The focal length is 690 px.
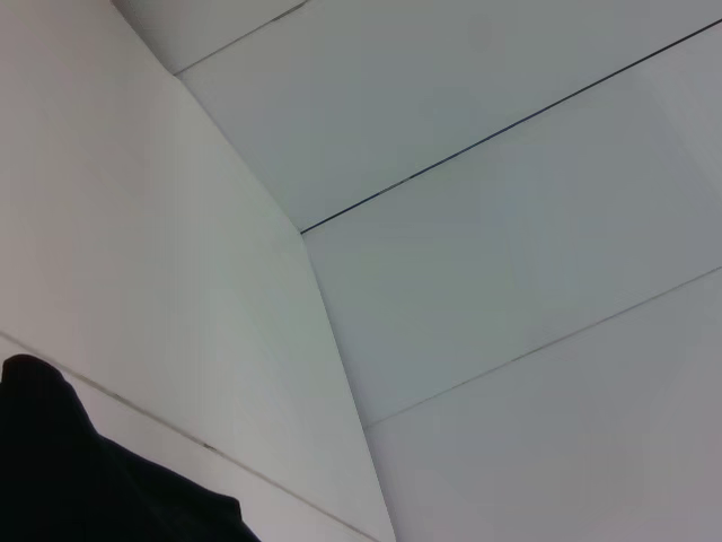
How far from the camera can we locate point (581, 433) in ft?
2.90

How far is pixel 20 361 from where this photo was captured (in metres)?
0.37

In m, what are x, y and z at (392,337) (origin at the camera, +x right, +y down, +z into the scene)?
(0.060, 0.096, 1.058)

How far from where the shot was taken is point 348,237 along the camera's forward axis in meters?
1.19

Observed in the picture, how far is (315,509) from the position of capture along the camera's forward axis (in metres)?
0.69

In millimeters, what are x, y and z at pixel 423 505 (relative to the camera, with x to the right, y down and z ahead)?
(93, 305, 914)

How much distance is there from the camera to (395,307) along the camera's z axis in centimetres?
108.2

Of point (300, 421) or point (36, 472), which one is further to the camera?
point (300, 421)

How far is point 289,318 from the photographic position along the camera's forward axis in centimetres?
90.1

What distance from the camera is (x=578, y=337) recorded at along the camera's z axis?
0.95 m

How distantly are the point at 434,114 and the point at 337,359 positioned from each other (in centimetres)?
42.1

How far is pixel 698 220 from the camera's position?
0.98 metres

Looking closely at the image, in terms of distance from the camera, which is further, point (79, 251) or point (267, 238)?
point (267, 238)

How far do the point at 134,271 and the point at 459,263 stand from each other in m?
0.63

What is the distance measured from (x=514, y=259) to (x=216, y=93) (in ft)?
1.64

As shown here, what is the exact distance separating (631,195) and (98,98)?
0.76 m

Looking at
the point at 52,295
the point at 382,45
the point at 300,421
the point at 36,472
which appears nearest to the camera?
the point at 36,472
